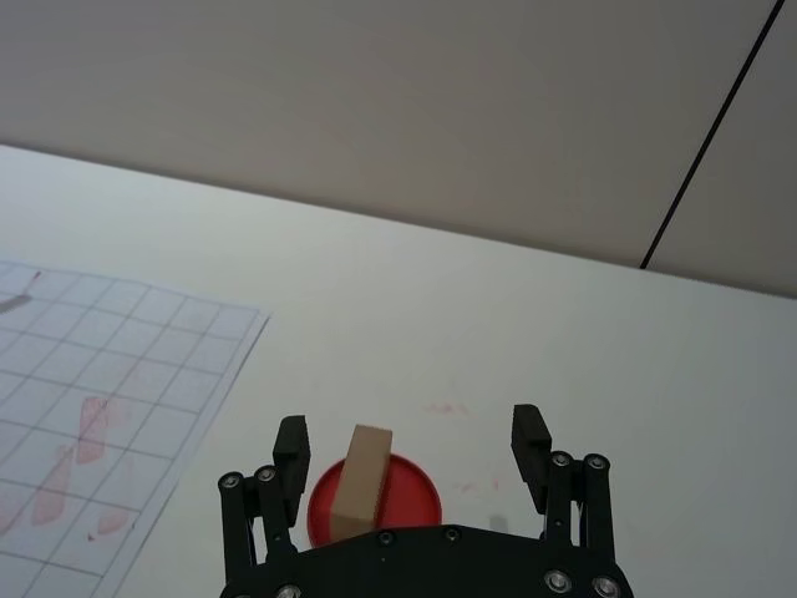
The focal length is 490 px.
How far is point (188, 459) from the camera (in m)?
0.27
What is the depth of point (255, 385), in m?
0.30
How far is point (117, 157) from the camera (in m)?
0.44
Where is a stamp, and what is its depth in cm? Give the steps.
Pixel: (364, 479)
Opposite edges: (339, 481), (381, 490)
Size in the image = √((381 − 339)² + (490 − 481)²) = 43 px
Actual size ≈ 1.9 cm
Depth = focal length × actual size / size in the image = 490 × 1.9 / 43 = 21.7 cm
